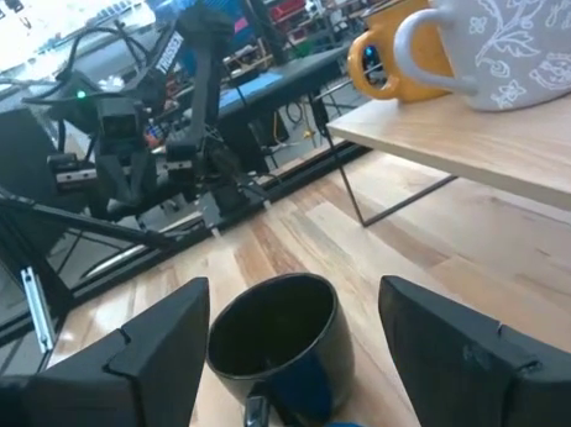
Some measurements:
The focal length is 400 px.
Prompt: Scanning the photo from top to bottom, do you reach the light grey mug at (x=524, y=42) after the black mug at (x=281, y=349)?
Response: No

Prompt: If the wrist camera rolled 180 degrees about its lens axis, on which side of the black mug at (x=281, y=349) would the light grey mug at (x=524, y=42) appear, right or left?
Response: Left

Prompt: During a left-to-right gripper sweep in the camera's view, is the light grey mug at (x=524, y=42) reached after or before the gripper's present spot?
Response: After

